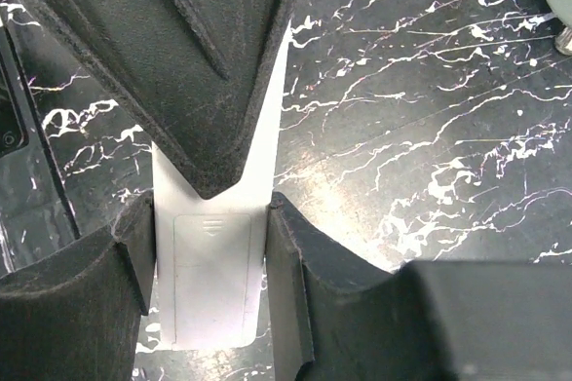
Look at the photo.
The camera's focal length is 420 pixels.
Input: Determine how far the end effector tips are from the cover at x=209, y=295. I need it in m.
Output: 0.032 meters.
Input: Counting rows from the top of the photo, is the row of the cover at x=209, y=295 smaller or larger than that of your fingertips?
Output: Larger.
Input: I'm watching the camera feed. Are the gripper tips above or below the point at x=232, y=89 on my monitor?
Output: Below.
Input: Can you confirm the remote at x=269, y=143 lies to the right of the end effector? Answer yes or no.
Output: Yes.
